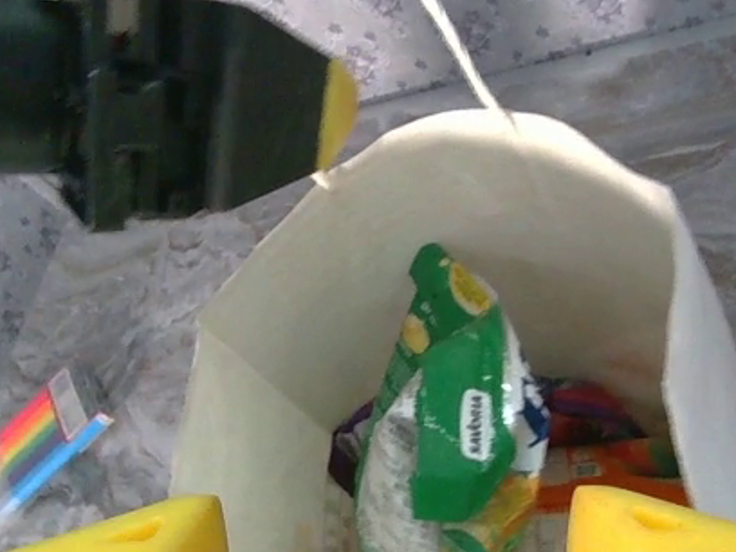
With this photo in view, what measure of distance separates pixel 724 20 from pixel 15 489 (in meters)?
0.70

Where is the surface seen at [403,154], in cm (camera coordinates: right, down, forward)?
(1.3, -4.3, 25.0)

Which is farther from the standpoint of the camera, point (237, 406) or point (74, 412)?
point (74, 412)

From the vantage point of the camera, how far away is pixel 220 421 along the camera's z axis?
0.25m

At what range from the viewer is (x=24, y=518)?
0.60 meters

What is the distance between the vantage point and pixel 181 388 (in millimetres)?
600

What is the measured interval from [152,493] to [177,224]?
0.28 m

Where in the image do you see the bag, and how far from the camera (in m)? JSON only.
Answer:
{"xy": [260, 424], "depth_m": 0.276}

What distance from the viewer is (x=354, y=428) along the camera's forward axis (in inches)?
13.13

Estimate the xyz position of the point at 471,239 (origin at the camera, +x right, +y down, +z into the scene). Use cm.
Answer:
(4.3, -1.5, 28.8)

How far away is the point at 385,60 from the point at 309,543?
0.48 m

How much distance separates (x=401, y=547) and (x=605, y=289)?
0.13m

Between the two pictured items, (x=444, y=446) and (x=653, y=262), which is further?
(x=653, y=262)

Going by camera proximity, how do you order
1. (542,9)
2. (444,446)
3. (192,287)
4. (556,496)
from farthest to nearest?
(192,287), (542,9), (556,496), (444,446)

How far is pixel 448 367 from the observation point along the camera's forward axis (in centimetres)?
22.9

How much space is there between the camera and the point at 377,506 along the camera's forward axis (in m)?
0.23

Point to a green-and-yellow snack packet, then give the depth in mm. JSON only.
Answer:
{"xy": [464, 457], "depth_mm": 206}

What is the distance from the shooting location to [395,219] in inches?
10.83

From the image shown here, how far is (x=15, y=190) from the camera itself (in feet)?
2.75
